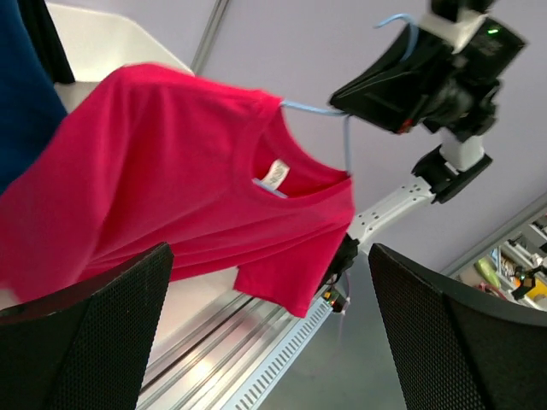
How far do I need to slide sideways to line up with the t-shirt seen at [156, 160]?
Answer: Left 10.1 centimeters
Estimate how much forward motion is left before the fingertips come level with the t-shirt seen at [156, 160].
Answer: 13.5 centimeters
